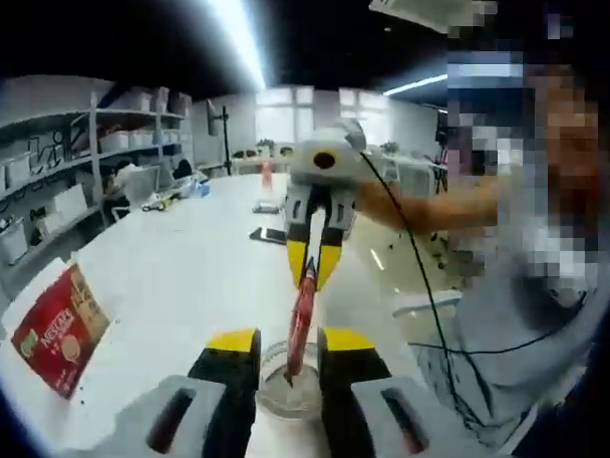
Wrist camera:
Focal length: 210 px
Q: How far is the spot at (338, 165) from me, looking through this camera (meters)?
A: Approximately 0.214 m
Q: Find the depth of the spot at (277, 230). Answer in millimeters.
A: Approximately 737 mm
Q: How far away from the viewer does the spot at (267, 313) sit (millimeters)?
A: Approximately 388 mm
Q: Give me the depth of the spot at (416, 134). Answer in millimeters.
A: Approximately 4400 mm
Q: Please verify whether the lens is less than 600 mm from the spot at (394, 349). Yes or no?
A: Yes
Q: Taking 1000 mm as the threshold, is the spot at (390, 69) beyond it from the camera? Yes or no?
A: Yes
